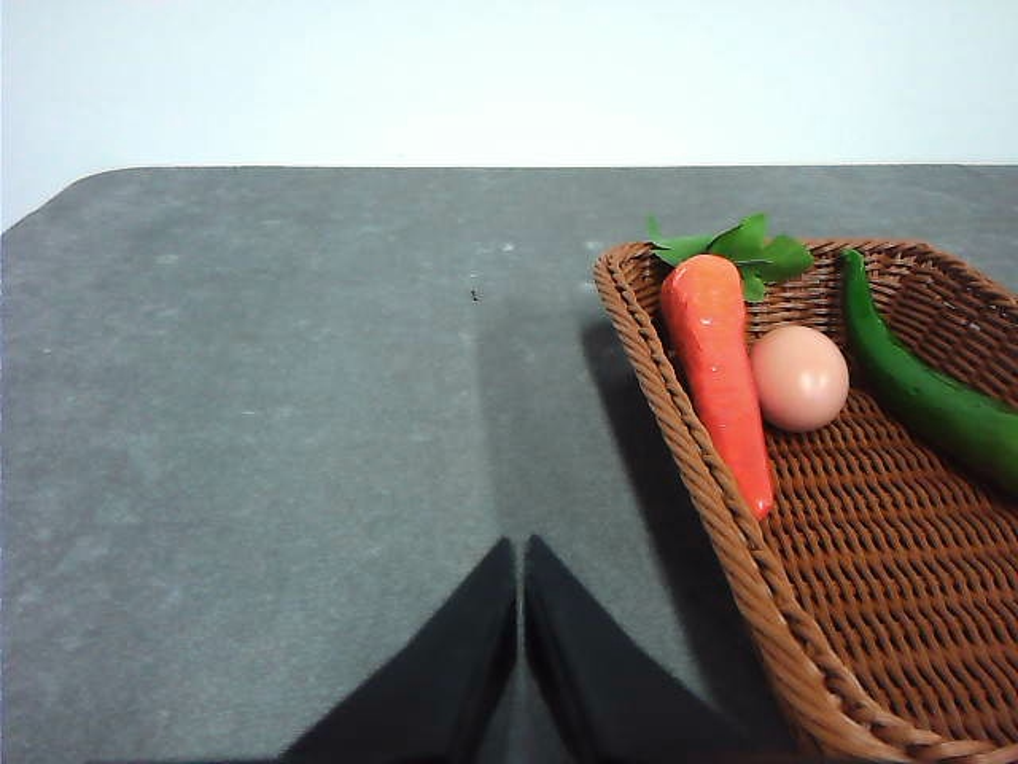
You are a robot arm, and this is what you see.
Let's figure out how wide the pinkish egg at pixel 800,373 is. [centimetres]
About 4.1 cm
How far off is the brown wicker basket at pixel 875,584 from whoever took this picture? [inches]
About 10.2 in
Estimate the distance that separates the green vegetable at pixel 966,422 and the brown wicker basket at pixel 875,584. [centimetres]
About 9.2 cm
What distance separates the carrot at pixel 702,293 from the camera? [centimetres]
About 33.6 cm
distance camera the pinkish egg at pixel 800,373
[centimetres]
About 31.6 cm
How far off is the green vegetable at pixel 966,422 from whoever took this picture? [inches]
About 11.9 in
